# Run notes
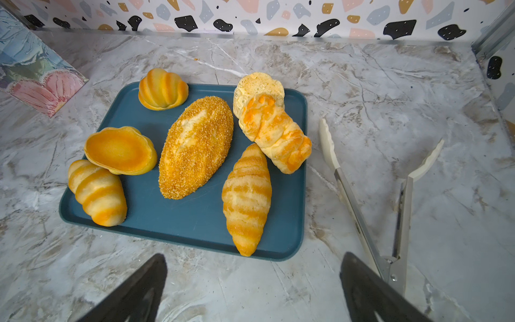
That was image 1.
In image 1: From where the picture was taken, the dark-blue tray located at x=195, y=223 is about 264 mm away.
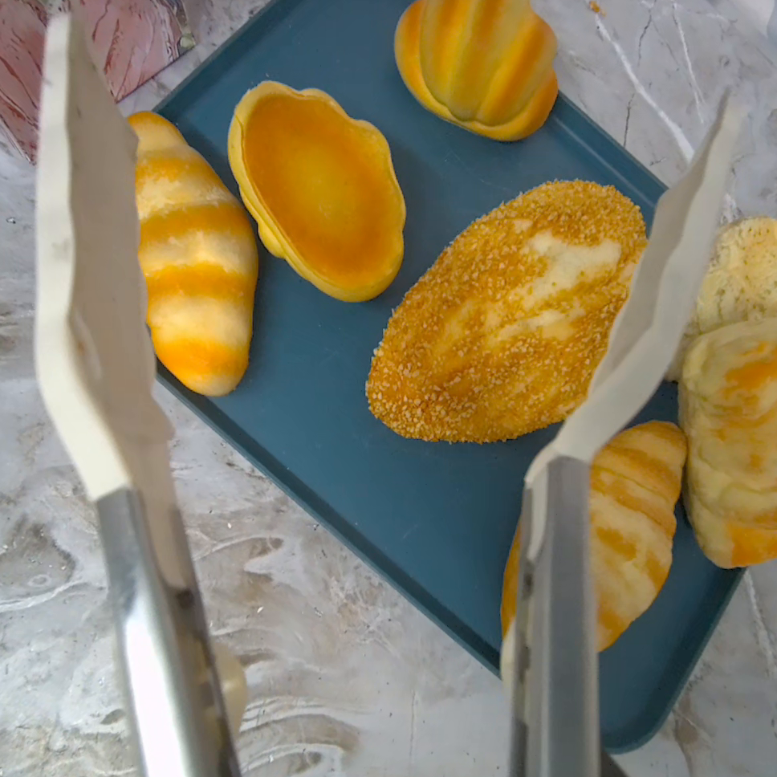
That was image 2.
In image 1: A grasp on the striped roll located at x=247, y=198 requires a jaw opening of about 63 mm.
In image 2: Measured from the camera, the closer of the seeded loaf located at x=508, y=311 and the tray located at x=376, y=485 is the seeded loaf.
